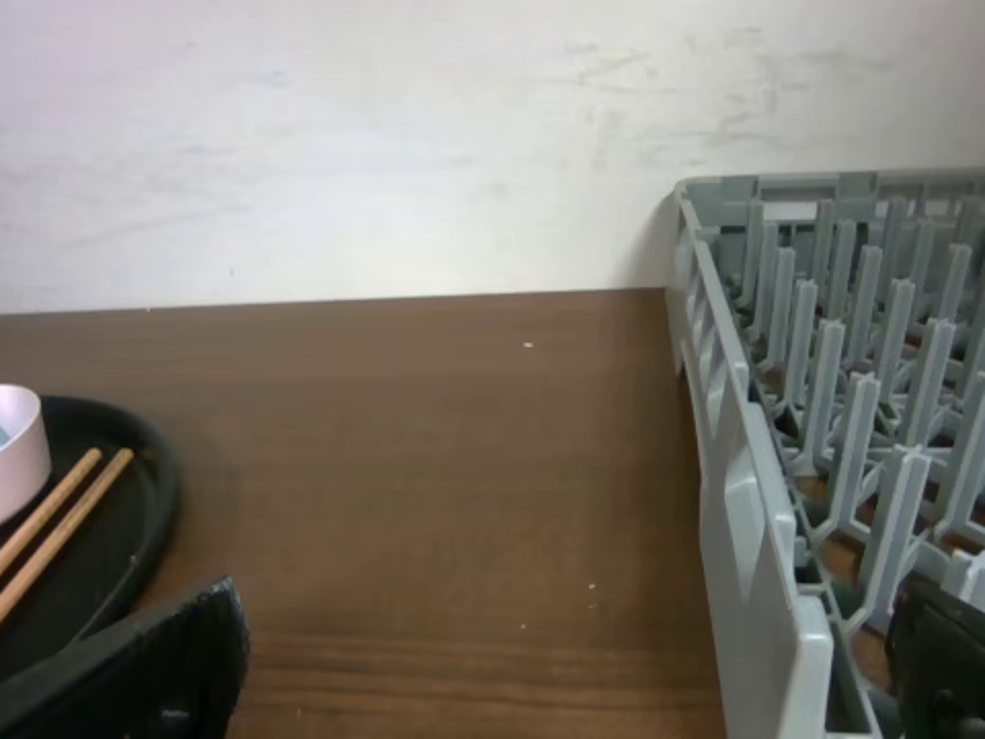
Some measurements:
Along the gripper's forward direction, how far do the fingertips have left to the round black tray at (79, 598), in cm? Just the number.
17.2
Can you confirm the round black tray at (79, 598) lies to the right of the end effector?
nope
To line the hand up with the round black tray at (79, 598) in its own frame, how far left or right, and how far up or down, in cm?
left: 23.5 / down: 16.5
